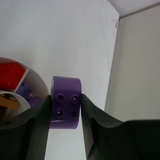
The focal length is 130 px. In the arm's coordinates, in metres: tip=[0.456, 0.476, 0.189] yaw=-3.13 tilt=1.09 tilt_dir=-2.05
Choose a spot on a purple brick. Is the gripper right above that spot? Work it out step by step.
Purple brick: at (66, 88)
Where the gripper would land: (66, 98)
Offset right in the image: about -0.003 m
Offset up in the image: about 0.011 m
Image right, in the arm's axes = (cos(yaw), sin(yaw)) = (cos(-3.13), sin(-3.13)) = (-1.000, -0.012)
Image up, in the arm's axes = (-sin(yaw), cos(yaw)) = (0.012, -1.000)
Move = offset right * image right + offset up * image up = -0.003 * (-1.000, -0.012) + 0.011 * (0.012, -1.000) = (0.003, -0.011) m
New position = tip + move = (0.456, 0.476) + (0.003, -0.011) = (0.459, 0.465) m
Distance to move = sqrt(0.003^2 + (-0.011)^2) = 0.011 m
Lined up (within 0.02 m)? 0.011 < 0.02, so yes
